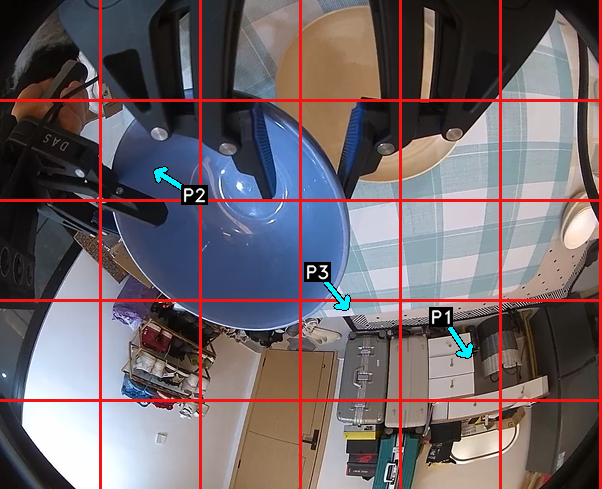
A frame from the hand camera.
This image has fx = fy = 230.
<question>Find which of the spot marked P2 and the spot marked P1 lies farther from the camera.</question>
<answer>the spot marked P1</answer>
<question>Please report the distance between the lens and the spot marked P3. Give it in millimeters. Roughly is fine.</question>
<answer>683 mm</answer>
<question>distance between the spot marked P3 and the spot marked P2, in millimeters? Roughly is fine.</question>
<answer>624 mm</answer>
